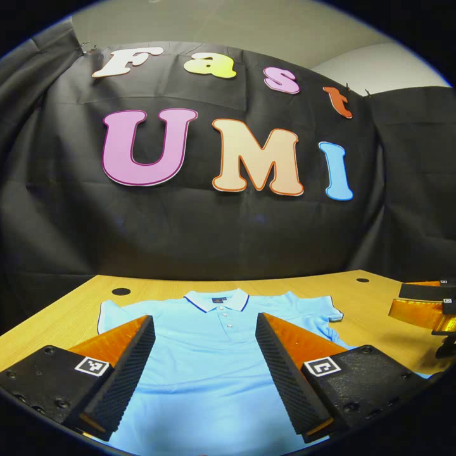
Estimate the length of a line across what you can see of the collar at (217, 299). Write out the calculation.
Physical size ≈ 14.9 cm
Edge pixels: (188, 300), (248, 299)
Size in pixels = √((248 − 188)² + (300 − 299)²) = 60 px
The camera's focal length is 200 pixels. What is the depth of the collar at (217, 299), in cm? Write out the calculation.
Depth = focal length × physical size ÷ size in pixels = 200 × 14.9 ÷ 60 = 49.7 cm
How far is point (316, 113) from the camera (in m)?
0.63
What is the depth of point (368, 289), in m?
0.47
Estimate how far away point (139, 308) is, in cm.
41.1
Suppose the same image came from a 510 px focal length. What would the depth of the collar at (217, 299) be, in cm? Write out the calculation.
Depth = focal length × physical size ÷ size in pixels = 510 × 14.9 ÷ 60 = 126.7 cm
